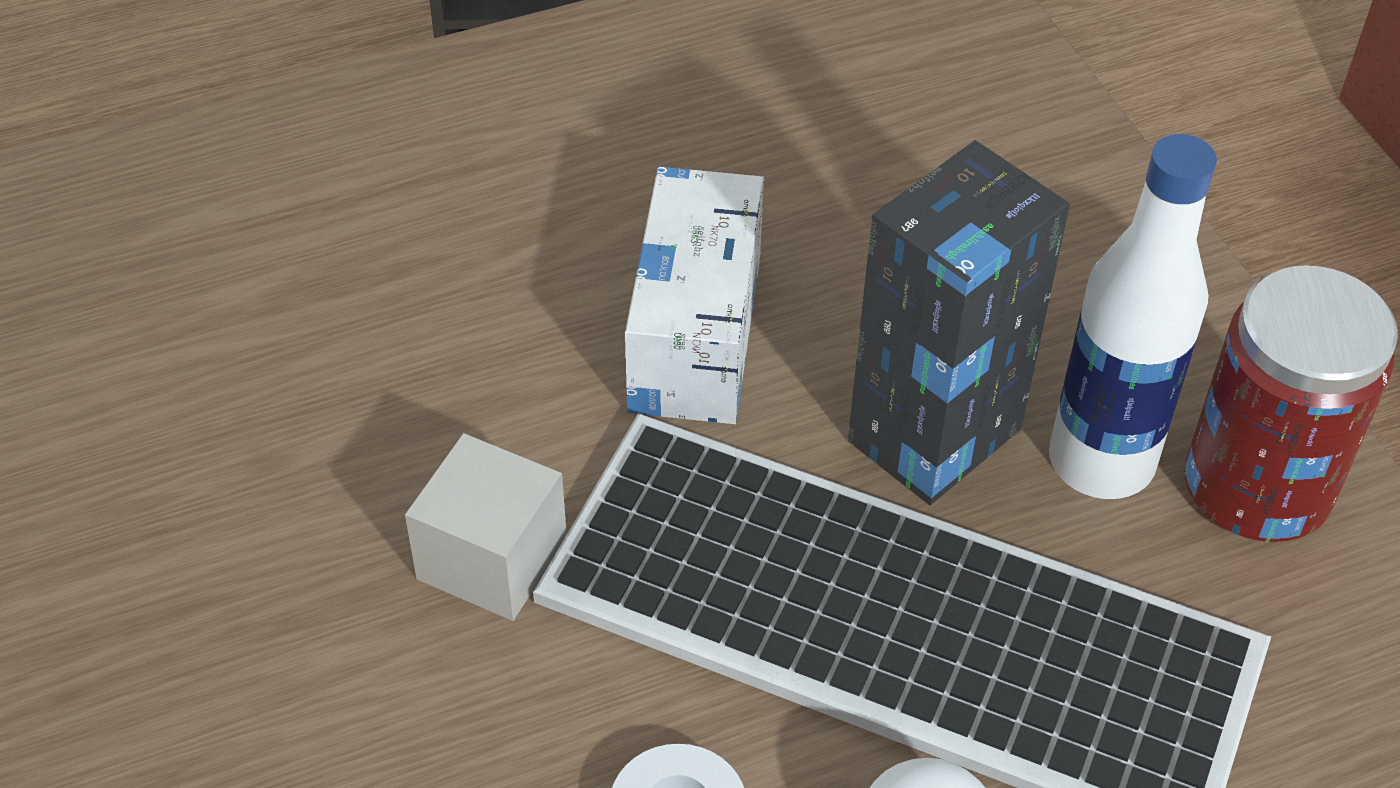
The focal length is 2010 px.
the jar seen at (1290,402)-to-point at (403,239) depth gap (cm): 22.9
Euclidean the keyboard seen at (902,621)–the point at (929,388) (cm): 12.0
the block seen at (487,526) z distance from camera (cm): 101.2
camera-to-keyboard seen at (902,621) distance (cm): 102.8
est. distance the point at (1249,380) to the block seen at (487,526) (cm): 38.8
